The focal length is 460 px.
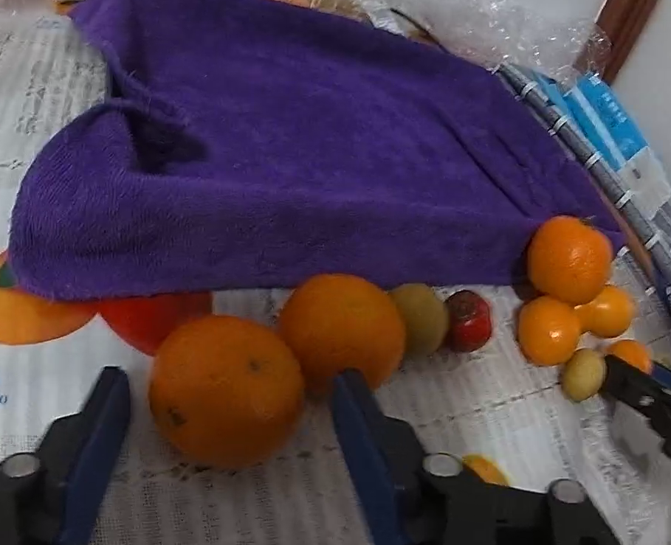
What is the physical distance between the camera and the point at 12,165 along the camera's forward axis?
0.463ft

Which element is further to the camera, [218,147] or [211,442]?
[218,147]

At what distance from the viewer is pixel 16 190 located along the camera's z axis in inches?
5.35

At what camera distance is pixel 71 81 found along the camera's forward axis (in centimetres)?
18.8

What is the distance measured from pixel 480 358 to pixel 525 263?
62 millimetres

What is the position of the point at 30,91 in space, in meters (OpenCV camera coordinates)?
(-0.144, -0.090, 0.171)

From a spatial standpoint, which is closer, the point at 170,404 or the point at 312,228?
the point at 170,404

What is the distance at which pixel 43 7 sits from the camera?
0.22 metres

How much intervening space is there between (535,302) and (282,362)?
14.1 cm

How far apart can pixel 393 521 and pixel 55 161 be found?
5.02 inches

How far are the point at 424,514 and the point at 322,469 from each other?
0.06 meters

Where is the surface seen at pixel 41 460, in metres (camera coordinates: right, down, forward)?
(-0.052, 0.036, 0.066)

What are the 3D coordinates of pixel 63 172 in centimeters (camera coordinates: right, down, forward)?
(-7.7, -2.9, 11.1)

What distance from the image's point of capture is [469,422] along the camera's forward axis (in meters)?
0.16

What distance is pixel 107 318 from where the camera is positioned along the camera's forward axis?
12.6 cm

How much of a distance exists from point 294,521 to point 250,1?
0.29m

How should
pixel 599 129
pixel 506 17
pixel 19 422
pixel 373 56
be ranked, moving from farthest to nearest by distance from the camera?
1. pixel 506 17
2. pixel 599 129
3. pixel 373 56
4. pixel 19 422

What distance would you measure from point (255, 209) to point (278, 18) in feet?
0.69

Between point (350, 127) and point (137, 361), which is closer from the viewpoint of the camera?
point (137, 361)

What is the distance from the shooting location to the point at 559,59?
55.2 centimetres

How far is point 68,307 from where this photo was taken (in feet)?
0.40

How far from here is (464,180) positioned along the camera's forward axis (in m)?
0.27

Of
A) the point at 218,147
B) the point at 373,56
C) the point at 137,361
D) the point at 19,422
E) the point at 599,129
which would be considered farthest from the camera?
the point at 599,129
